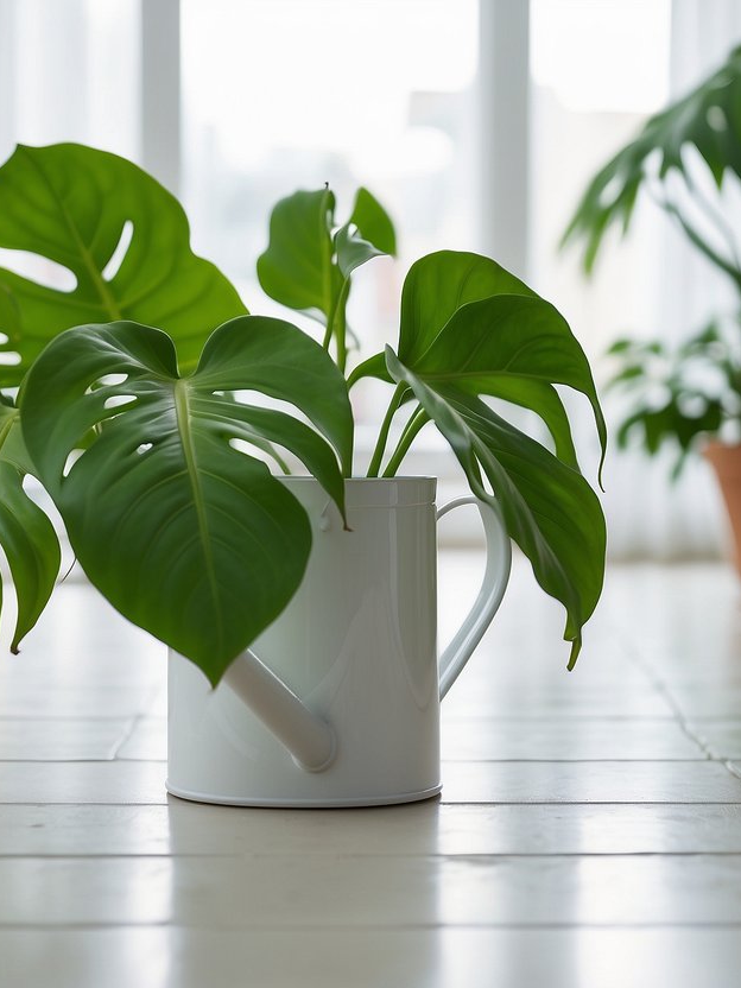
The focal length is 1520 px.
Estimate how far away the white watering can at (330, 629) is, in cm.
125.2
